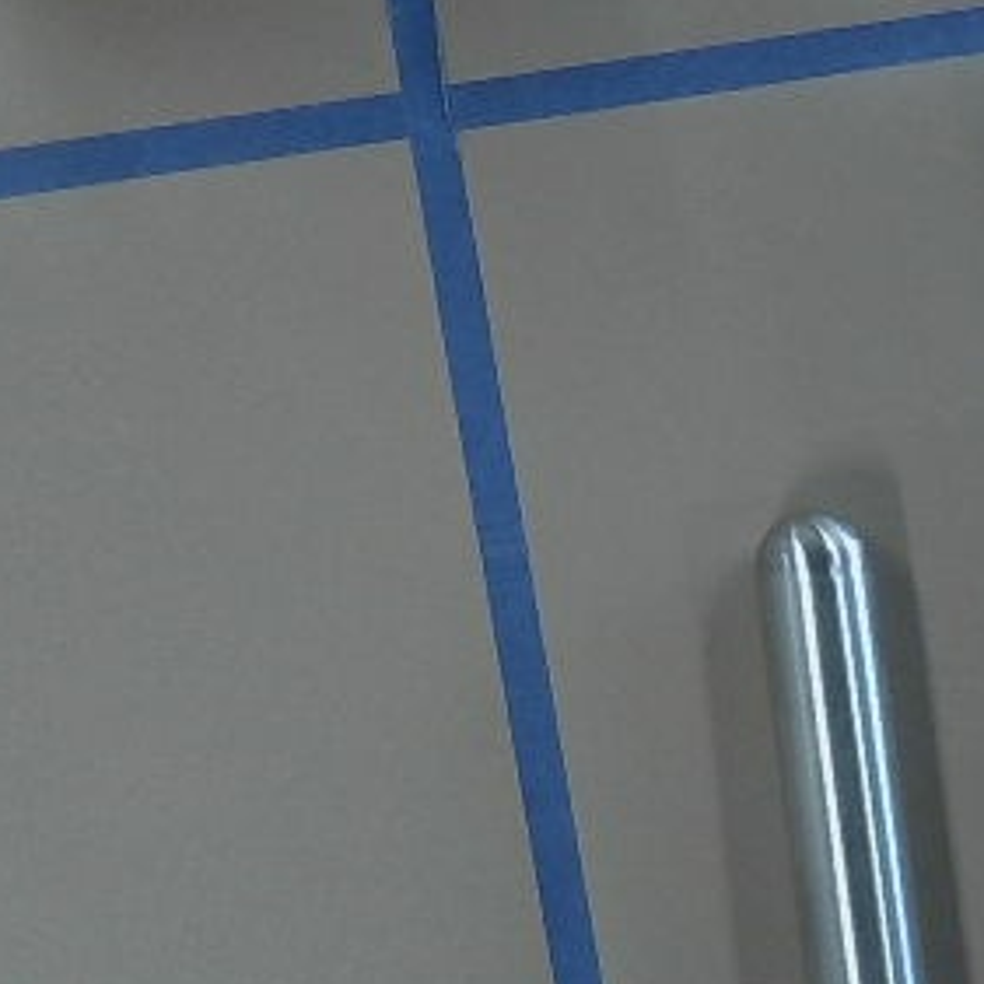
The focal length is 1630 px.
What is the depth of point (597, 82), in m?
0.343
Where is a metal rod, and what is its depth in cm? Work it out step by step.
Pixel: (817, 604)
Edges: (808, 949), (916, 935)
Span in the image = √((916 - 808)² + (949 - 935)²) = 109 px
True span ≈ 2.2 cm
Distance from the camera = focal length · true span / span in the image = 1630 · 2.2 / 109 = 32.9 cm
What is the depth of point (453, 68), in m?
0.340
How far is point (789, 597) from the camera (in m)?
0.339
